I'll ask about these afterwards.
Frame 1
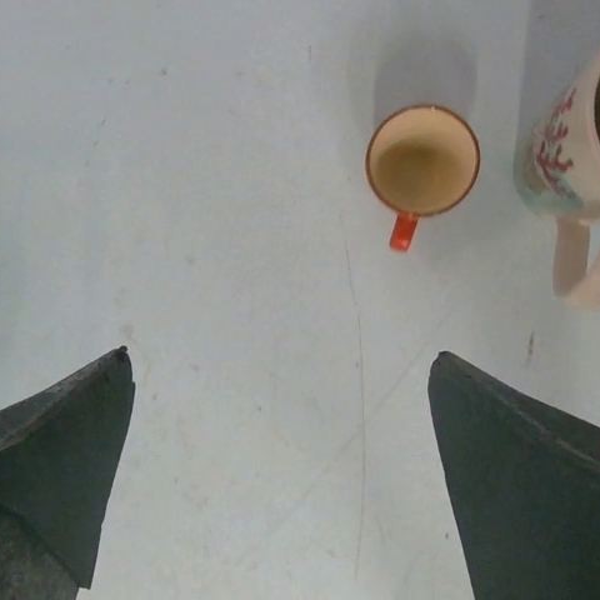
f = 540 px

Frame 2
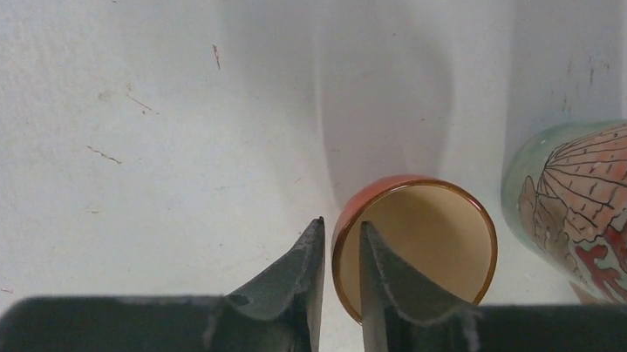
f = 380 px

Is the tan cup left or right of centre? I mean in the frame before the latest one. Right.
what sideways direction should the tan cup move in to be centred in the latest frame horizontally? Left.
